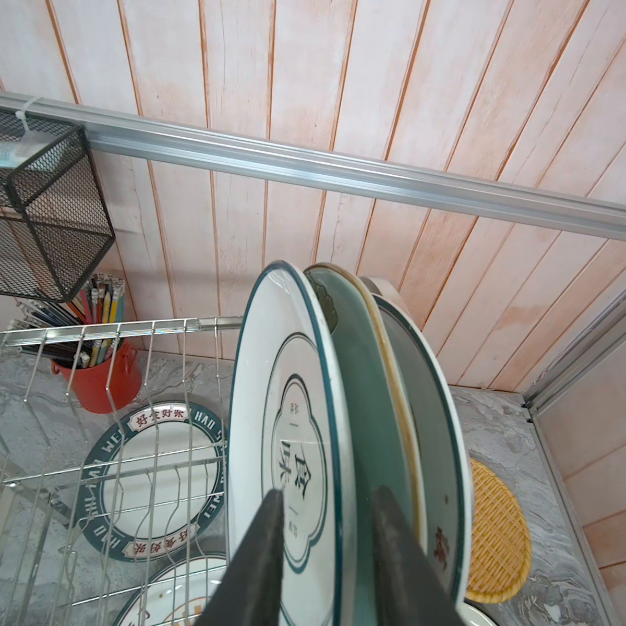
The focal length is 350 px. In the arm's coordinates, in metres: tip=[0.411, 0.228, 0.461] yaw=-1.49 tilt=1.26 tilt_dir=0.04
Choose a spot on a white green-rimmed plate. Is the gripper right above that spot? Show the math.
White green-rimmed plate: pixel (293, 368)
Going straight down, the gripper lands at: (320, 515)
Gap right in the picture ≈ -0.009 m
Gap up in the picture ≈ 0.091 m
Picture right, in the arm's axes = (cos(yaw), sin(yaw)) = (cos(-1.49), sin(-1.49)) = (0.081, -0.997)
Picture up, in the arm's axes = (-sin(yaw), cos(yaw)) = (0.997, 0.081)
Move = gap right × picture right + gap up × picture up = -0.009 × (0.081, -0.997) + 0.091 × (0.997, 0.081) = (0.090, 0.016) m
Target = tip + move = (0.411, 0.228) + (0.090, 0.016) = (0.501, 0.244) m
Distance to move = √(0.090² + 0.016²) = 0.091 m
Lined up (within 0.02 m)? 0.091 ≥ 0.02, so no
